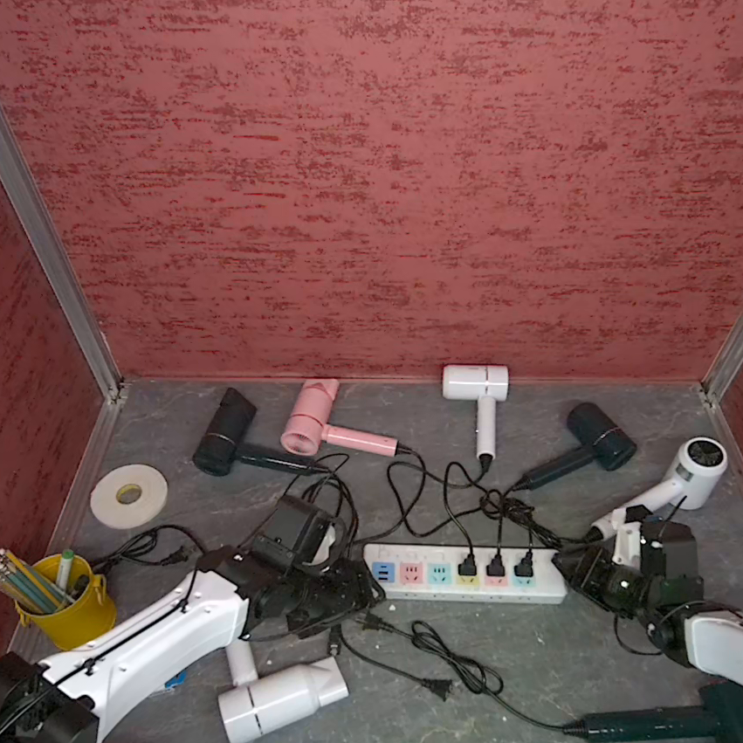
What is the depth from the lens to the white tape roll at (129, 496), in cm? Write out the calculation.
Opposite edges: (92, 496), (166, 496)
Real size ≈ 12.2 cm
Apparent size = 166 - 92 = 74 px
Focal length ≈ 630 px
Distance from the camera = focal length × real size / apparent size = 630 × 12.2 / 74 = 103.9 cm
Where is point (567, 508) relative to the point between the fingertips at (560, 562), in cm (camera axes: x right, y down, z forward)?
4.2, -6.8, 11.5
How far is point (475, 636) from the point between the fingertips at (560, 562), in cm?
16.7
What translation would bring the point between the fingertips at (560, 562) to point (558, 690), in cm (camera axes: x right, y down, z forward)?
-2.3, 16.2, -6.9
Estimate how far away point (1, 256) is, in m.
0.919
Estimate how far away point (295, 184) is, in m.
0.941
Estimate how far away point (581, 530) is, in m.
1.023
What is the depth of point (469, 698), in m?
0.856
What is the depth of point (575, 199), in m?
0.966
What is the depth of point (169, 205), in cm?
97.6
